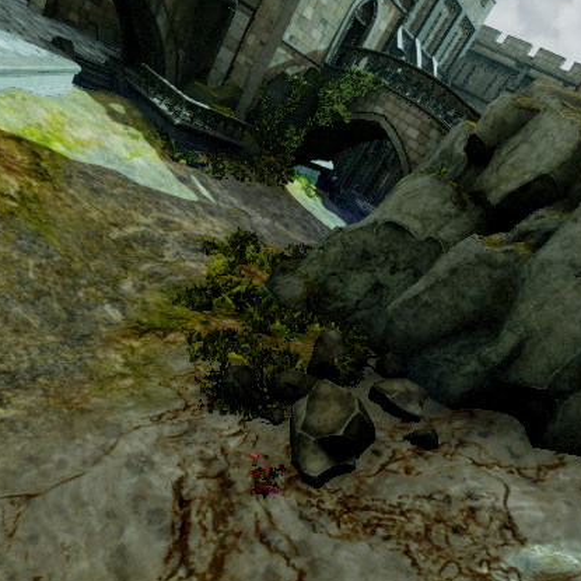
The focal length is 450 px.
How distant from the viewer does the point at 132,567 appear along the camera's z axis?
4.24 metres

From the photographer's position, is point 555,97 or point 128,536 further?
point 555,97

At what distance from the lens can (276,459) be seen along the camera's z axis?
563 cm

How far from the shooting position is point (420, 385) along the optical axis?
7.08 metres

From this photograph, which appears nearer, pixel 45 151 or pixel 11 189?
pixel 11 189

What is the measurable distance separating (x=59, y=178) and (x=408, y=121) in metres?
15.5

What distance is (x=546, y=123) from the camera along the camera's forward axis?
26.8 feet

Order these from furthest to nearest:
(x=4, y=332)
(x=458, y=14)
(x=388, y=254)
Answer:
(x=458, y=14), (x=388, y=254), (x=4, y=332)

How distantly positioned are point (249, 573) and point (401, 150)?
774 inches

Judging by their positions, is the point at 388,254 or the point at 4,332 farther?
the point at 388,254

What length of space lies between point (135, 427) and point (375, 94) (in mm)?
20306

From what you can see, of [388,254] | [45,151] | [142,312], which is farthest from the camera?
[45,151]

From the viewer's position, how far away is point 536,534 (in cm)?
473

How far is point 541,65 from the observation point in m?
36.4

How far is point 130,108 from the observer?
1890cm

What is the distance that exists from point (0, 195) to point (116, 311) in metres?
3.39

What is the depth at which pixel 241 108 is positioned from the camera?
858 inches

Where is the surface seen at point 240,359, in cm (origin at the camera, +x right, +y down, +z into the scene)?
(-87, 117, 760)

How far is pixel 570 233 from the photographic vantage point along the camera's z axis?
6.23 metres

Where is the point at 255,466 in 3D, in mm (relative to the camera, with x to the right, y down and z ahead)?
(-424, 2117, 5324)

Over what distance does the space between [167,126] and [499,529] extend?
18.1 metres

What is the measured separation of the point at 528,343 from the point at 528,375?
43cm

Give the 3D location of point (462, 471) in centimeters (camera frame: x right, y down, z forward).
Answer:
(210, 221, 547)
